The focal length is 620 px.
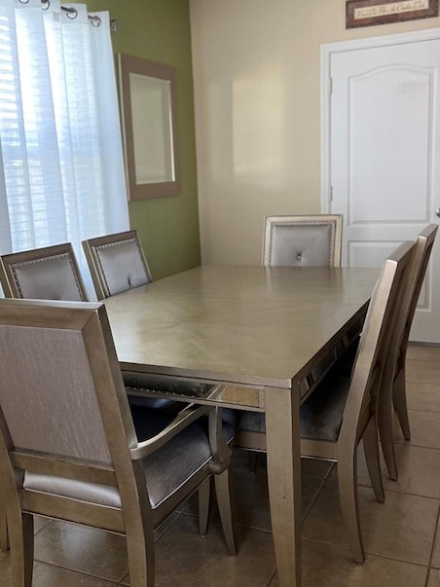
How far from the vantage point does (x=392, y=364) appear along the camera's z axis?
7.61 ft

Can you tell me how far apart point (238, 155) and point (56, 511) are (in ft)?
11.3

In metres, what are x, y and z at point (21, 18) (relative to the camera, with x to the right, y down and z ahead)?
(-0.92, -1.29, 2.83)

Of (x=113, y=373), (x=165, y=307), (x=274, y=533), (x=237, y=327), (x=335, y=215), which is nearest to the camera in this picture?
(x=113, y=373)

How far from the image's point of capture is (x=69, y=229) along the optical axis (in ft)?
10.5

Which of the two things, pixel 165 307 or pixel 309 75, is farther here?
pixel 309 75

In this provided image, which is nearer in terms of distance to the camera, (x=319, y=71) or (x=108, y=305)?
(x=108, y=305)

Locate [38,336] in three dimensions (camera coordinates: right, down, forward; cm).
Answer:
(-41, 10, 139)

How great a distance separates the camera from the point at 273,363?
1.67m

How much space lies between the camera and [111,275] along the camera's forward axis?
9.52 ft

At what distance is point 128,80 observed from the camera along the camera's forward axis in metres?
3.79

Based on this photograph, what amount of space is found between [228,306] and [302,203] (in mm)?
2244

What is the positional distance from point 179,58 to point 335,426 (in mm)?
3330

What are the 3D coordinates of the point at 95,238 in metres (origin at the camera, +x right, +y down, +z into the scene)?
(-0.64, -0.29, 3.17)

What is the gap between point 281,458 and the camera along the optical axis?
160 centimetres

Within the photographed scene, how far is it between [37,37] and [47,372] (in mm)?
2052

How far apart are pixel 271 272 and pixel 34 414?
1.87 metres

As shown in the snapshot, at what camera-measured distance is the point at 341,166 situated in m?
4.32

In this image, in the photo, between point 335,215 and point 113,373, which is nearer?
point 113,373

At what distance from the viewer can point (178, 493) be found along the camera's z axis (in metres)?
1.66

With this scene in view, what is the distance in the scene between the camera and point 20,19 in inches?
111

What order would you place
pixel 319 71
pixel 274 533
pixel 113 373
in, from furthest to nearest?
pixel 319 71, pixel 274 533, pixel 113 373

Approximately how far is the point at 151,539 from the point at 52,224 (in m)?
1.89
